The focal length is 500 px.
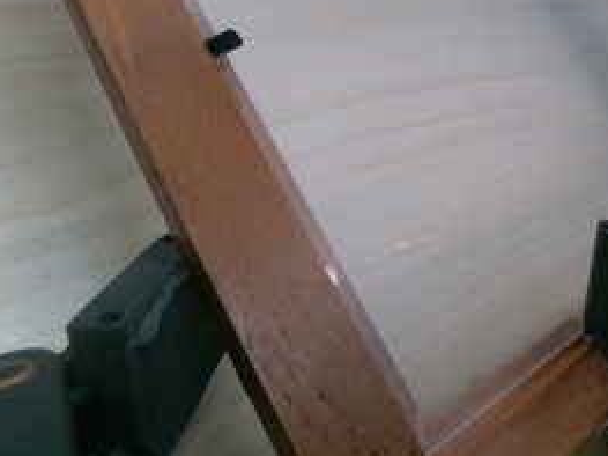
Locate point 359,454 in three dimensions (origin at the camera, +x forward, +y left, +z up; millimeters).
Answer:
(65, -7, -30)

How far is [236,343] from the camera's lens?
0.226 ft

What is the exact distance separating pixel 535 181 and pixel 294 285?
0.477 feet

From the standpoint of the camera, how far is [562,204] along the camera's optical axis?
7.24 inches

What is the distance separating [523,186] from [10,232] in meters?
0.160

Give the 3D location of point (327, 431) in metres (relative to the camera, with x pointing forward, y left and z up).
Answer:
(0.066, -0.003, -0.026)

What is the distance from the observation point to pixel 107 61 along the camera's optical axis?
7.9 cm

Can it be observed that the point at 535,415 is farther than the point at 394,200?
No

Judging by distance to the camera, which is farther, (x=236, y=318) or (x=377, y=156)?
(x=377, y=156)

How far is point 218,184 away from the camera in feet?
0.248

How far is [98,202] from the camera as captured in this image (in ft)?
0.393

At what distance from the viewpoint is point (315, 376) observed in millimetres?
68

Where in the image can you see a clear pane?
[465, 116]

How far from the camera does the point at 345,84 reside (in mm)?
167

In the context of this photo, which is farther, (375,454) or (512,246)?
(512,246)

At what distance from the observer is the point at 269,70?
0.156 meters

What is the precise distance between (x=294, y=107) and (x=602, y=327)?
4.10 inches

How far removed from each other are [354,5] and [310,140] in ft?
0.229
